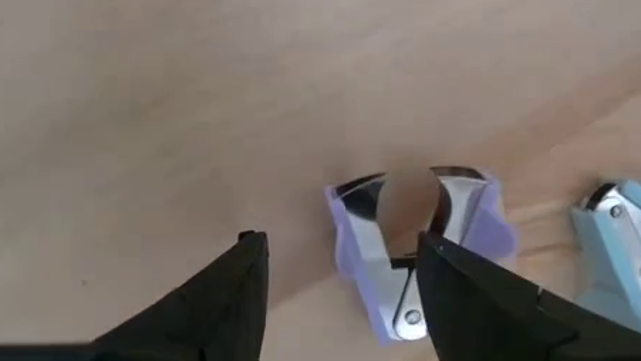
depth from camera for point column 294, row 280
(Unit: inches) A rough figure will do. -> 5 inches.
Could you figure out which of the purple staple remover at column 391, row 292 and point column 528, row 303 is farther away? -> The purple staple remover at column 391, row 292.
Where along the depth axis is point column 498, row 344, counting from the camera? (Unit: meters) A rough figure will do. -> 0.07 meters.
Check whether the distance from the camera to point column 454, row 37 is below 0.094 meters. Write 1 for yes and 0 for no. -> 0
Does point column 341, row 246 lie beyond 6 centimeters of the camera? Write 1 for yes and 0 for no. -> 1
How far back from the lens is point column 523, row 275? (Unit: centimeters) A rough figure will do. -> 17 centimeters.
